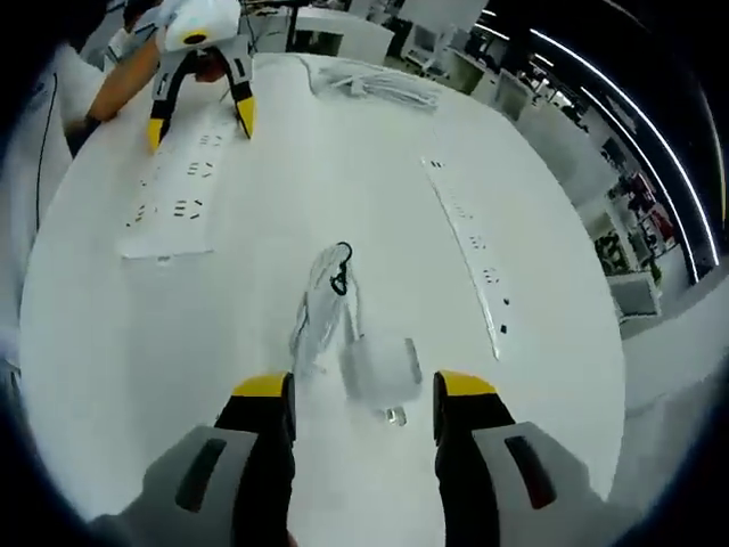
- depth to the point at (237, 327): 0.148 m
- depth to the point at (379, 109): 0.337 m
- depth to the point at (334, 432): 0.138 m
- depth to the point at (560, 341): 0.245 m
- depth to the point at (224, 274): 0.160 m
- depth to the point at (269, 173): 0.212 m
